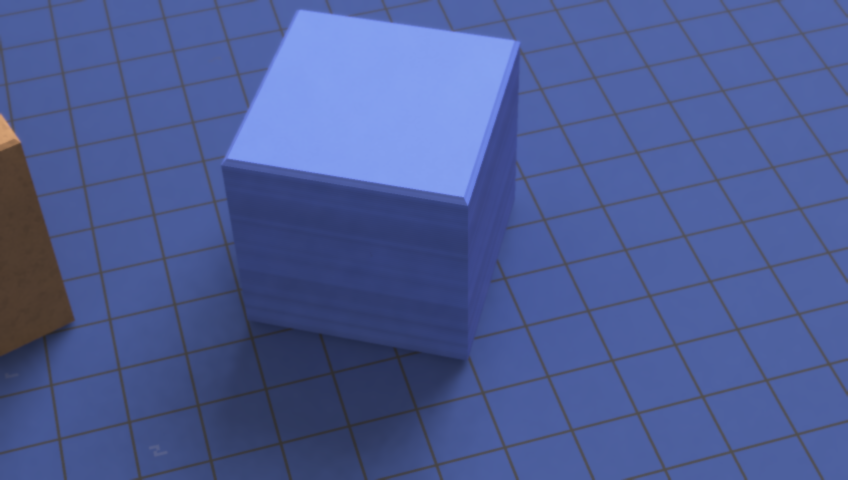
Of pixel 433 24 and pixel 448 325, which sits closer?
pixel 448 325

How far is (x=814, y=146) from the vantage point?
355mm

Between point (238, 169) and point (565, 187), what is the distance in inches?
3.66

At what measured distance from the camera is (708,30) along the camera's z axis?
0.386m

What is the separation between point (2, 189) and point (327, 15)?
78 mm

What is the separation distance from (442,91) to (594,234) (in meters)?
0.060

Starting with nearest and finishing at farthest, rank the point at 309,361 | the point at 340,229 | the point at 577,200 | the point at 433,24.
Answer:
the point at 340,229 → the point at 309,361 → the point at 577,200 → the point at 433,24

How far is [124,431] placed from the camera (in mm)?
303

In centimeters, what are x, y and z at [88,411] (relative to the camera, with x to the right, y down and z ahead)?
(-7.0, 3.6, 30.6)

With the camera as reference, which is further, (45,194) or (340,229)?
(45,194)

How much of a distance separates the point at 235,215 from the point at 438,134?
4.4 centimetres

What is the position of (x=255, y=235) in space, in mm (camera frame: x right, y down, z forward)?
(-34, -1, 299)

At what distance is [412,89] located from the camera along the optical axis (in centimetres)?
29.8

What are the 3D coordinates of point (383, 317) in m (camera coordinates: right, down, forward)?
(-0.008, 0.016, 0.308)

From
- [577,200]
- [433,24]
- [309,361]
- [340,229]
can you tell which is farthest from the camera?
[433,24]

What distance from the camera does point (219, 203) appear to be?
346 millimetres

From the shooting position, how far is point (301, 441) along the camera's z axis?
300 millimetres

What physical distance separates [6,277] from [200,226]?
53 mm

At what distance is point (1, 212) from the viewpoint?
0.954ft

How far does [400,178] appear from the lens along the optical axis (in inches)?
11.07

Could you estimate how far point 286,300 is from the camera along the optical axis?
31.2cm

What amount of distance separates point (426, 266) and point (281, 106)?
0.043 metres
